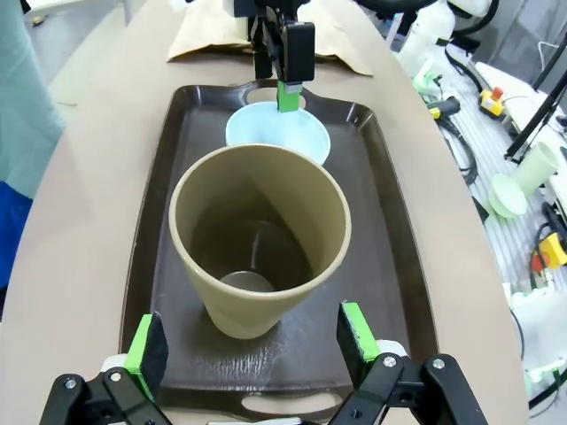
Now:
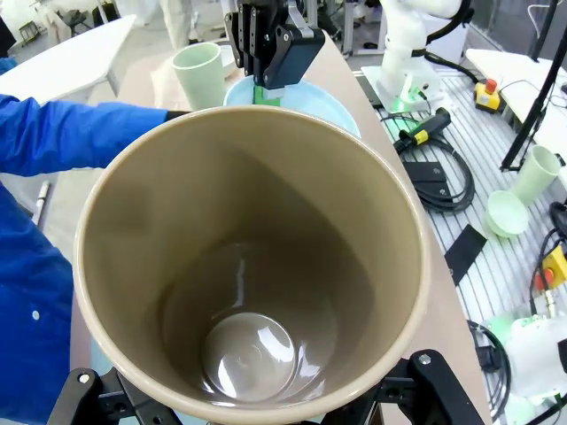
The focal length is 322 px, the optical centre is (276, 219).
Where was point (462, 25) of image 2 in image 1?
[466, 53]
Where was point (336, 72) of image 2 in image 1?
[368, 33]
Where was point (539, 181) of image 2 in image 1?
[539, 174]
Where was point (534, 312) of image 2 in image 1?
[534, 286]
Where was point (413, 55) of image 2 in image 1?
[437, 43]
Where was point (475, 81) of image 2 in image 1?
[480, 89]
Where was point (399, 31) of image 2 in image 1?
[430, 17]
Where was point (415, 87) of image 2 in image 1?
[430, 73]
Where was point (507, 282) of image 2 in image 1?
[505, 258]
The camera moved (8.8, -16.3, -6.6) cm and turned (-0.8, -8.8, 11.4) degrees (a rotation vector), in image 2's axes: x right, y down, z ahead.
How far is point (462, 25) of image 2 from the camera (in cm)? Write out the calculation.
Match in image 1: (466, 53)
Lens distortion: too large to triangulate
Depth by eye ~ 172.5 cm
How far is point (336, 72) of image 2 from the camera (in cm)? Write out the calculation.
Match in image 1: (368, 33)
Lens distortion: too large to triangulate
Depth by eye ~ 70.8 cm
